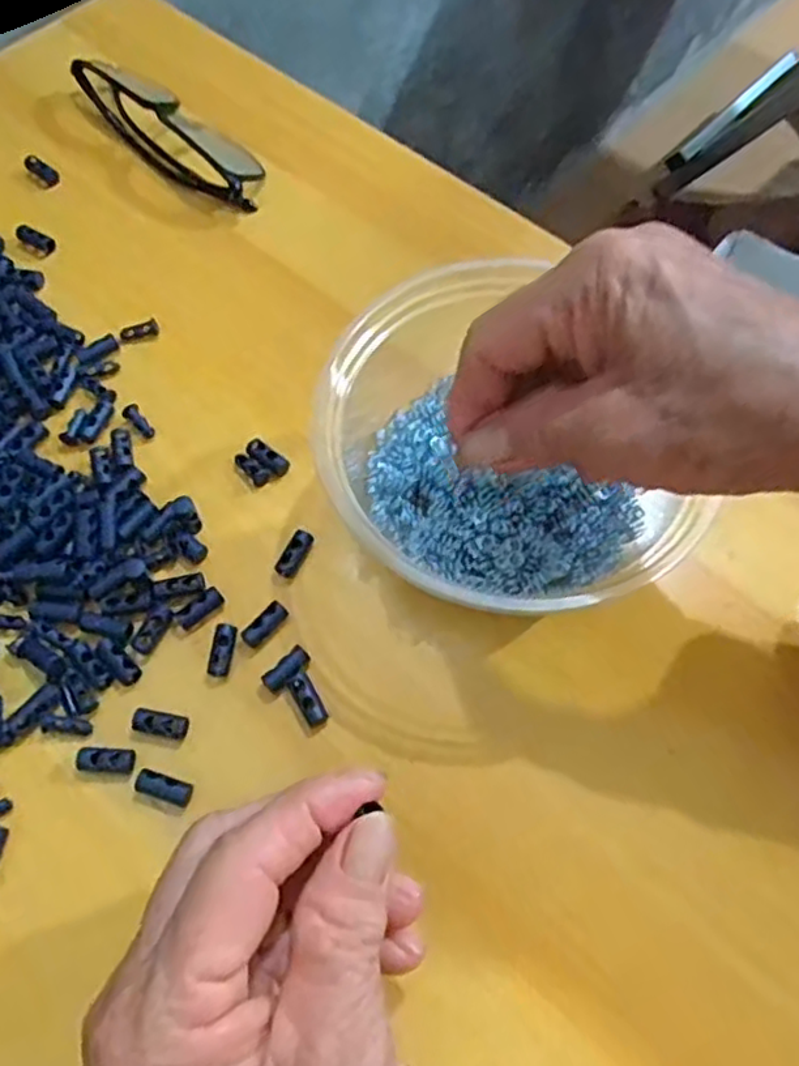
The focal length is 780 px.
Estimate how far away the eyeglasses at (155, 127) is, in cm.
39.5
